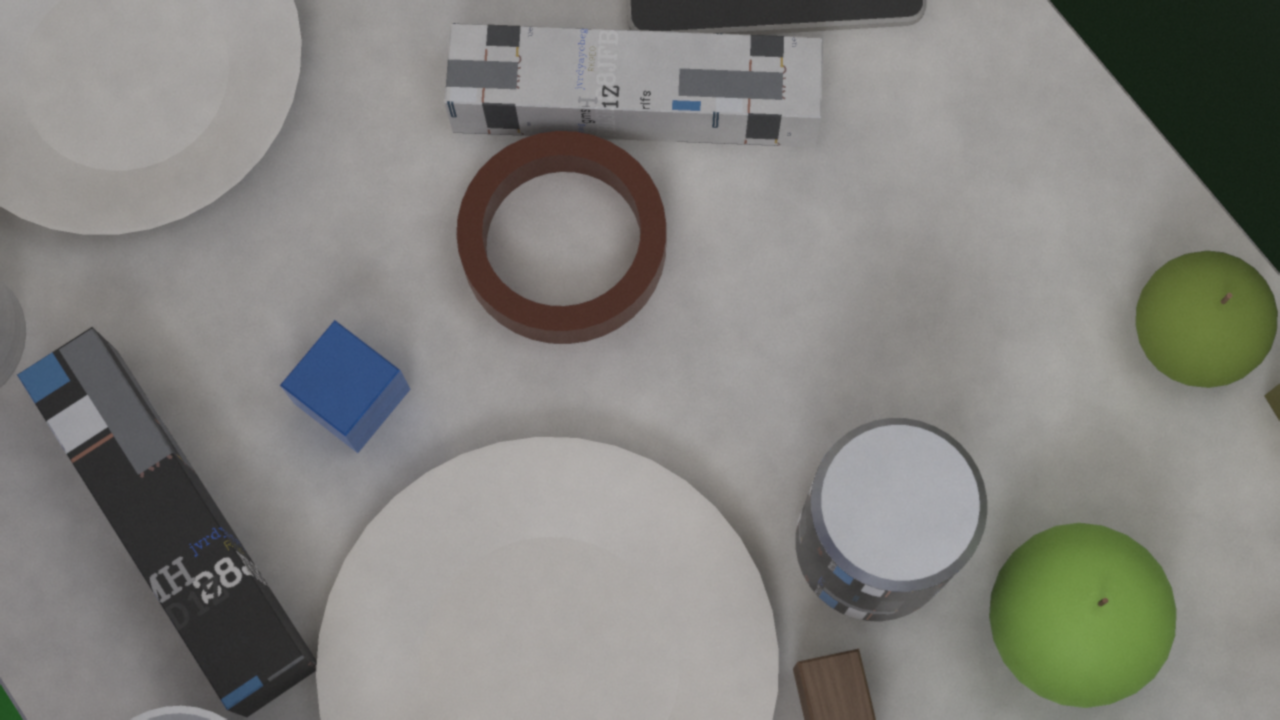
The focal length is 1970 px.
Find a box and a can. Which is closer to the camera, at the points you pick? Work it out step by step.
Box: pixel (635, 84), depth: about 94.4 cm
Can: pixel (890, 519), depth: about 82.0 cm
Comparison: 82.0 < 94.4
Answer: can
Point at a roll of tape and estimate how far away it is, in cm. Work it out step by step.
Location: (538, 163)
Edges: (561, 131), (561, 343)
Size in pixels = 343 - 131 = 212 px
Real size: about 10.4 cm
Depth = focal length * real size / size in pixels = 1970 * 10.4 / 212 = 96.6 cm
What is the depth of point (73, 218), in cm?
95.1
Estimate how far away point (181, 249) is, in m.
0.97
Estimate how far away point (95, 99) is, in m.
0.98
